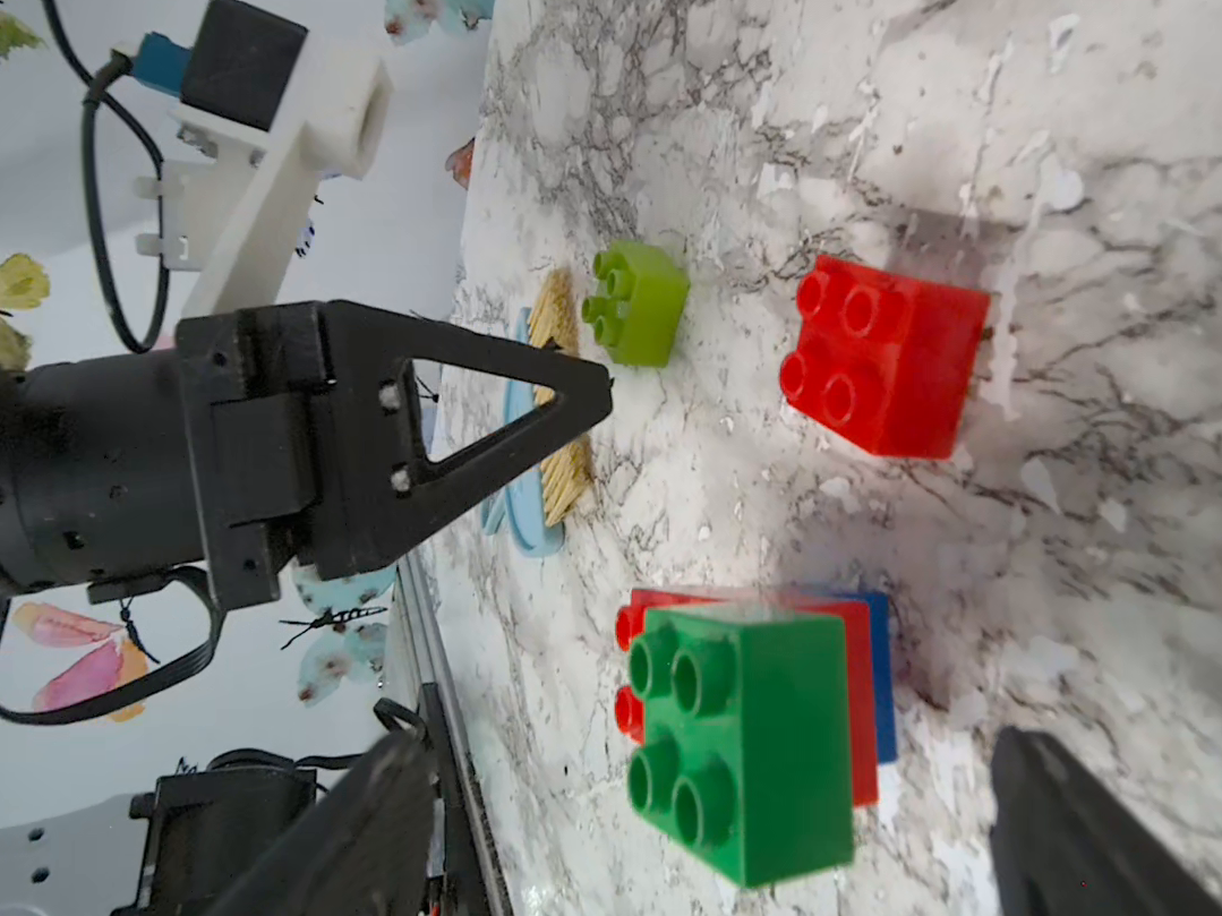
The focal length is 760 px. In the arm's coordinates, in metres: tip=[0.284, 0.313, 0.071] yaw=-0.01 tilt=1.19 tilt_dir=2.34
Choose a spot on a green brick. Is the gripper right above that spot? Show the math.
Green brick: pixel (742, 762)
Spot straight below the gripper: (843, 763)
Error right in the image ≈ -0.006 m
Error up in the image ≈ 0.001 m
Image right, in the arm's axes = (cos(yaw), sin(yaw)) = (cos(-0.01), sin(-0.01)) = (1.000, -0.010)
Image up, in the arm's axes = (-sin(yaw), cos(yaw)) = (0.010, 1.000)
Move = error right · image right + error up · image up = -0.006 · (1.000, -0.010) + 0.001 · (0.010, 1.000) = (-0.006, 0.001) m
Target = tip + move = (0.284, 0.313) + (-0.006, 0.001) = (0.278, 0.314) m
Distance to move = √((-0.006)² + 0.001²) = 0.006 m
Lined up (within 0.02 m)? 0.006 < 0.02, so yes
